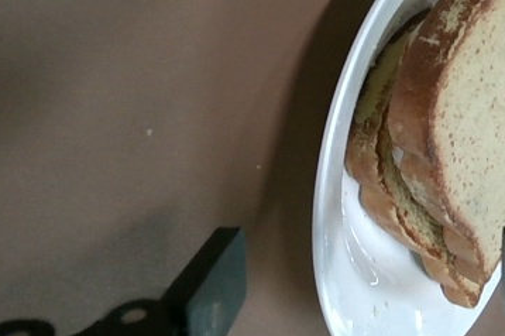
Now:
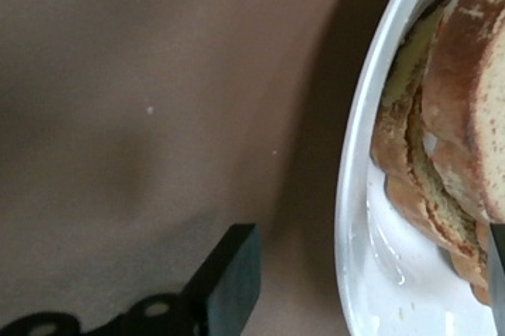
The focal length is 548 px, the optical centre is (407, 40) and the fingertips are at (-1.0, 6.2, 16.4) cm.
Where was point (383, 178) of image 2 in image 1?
[357, 187]
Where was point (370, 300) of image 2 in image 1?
[346, 299]
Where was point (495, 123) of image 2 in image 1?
[454, 137]
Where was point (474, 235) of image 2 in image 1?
[442, 238]
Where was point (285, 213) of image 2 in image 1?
[268, 218]
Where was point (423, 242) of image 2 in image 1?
[396, 246]
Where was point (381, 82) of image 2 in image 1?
[353, 101]
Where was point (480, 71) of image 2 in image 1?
[437, 91]
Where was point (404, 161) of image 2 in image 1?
[375, 172]
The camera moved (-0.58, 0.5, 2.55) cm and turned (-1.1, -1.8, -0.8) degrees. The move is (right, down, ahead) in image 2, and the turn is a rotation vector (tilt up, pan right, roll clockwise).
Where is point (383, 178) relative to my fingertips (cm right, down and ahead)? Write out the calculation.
Match in image 1: (357, 187)
Lens distortion: small
With the camera's turn undone = (357, 187) rotated by (1.1, 1.8, 0.8) degrees = (373, 175)
Disparity in x = 373 - 383 = -10 px
Pixels from centre = 373 - 407 = -34 px
Depth = (focal length · move right - pixels from centre · move ahead) / disparity = (548 · (-0.58) - (-34) · 2.55) / (-10) = (-317.84 - (-86.7)) / (-10) = -231.14 / (-10) = 23.1 cm
Right of the camera = (x - centre x) · depth / focal length = (383 - 407) · 23.1 / 548 = -1.0 cm
Down from the camera = (y - centre y) · depth / focal length = (178 - 40) · 23.1 / 548 = 5.8 cm
Offset = (right, down, depth) - fingertips = (-1.0, 5.8, 23.1) - (-1.0, 6.2, 16.4) = (0.0, -0.4, 6.7) cm
Between the fingers? no
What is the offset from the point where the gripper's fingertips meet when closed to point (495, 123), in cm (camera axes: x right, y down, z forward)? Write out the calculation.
Match in image 1: (454, 137)
Lens distortion: small
With the camera's turn undone = (454, 137) rotated by (1.1, 1.8, 0.8) degrees = (470, 127)
Disparity in x = 470 - 495 = -25 px
Pixels from centre = 470 - 407 = 63 px
Depth = (focal length · move right - pixels from centre · move ahead) / disparity = (548 · (-0.58) - 63 · 2.55) / (-25) = (-317.84 - 160.65) / (-25) = -478.49 / (-25) = 19.1 cm
Right of the camera = (x - centre x) · depth / focal length = (495 - 407) · 19.1 / 548 = 3.1 cm
Down from the camera = (y - centre y) · depth / focal length = (123 - 40) · 19.1 / 548 = 2.9 cm
Offset = (right, down, depth) - fingertips = (3.1, 2.9, 19.1) - (-1.0, 6.2, 16.4) = (4.1, -3.3, 2.7) cm
Between the fingers? no
